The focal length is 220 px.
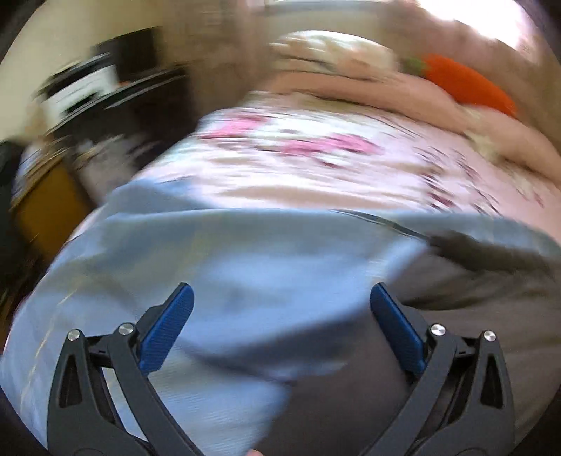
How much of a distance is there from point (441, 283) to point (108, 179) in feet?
4.281

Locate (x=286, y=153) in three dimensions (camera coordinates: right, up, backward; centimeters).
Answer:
(1.0, 10.7, -31.6)

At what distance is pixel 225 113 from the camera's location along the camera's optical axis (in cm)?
52.5

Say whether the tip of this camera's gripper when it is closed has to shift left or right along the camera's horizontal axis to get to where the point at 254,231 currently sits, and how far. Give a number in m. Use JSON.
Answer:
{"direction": "left", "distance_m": 0.023}

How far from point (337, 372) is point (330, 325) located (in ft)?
0.107

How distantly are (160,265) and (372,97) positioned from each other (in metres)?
0.625

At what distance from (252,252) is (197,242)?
0.054 metres

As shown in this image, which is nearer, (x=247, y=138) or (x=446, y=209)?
(x=446, y=209)

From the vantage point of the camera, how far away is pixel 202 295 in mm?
154

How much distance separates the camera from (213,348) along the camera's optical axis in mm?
122

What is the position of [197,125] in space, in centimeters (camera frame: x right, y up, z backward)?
(-55.8, 65.9, -126.1)

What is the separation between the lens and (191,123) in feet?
4.039

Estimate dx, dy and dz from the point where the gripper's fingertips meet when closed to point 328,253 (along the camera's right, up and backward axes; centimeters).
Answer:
(3.9, 1.1, -3.9)

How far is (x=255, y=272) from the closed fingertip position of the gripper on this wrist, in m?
0.039

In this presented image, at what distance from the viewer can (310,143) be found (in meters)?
0.337

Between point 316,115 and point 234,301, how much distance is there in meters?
0.445

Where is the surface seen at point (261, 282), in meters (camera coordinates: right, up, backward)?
(-0.014, -0.044, -0.158)

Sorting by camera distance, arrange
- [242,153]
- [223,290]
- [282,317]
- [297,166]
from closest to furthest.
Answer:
[282,317] → [223,290] → [297,166] → [242,153]

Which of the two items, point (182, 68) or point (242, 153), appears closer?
point (242, 153)

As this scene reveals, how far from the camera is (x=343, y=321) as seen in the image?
0.414ft

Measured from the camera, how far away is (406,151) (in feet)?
1.007

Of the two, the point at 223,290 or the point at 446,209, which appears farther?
the point at 446,209

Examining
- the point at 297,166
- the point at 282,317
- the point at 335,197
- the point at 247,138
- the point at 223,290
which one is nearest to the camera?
the point at 282,317

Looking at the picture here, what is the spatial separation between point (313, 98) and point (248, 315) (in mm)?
599

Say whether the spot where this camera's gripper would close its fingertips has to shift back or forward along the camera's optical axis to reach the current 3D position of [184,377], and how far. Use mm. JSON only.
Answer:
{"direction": "back", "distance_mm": 21}

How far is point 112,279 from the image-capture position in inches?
6.72

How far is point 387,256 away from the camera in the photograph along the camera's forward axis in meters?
0.161
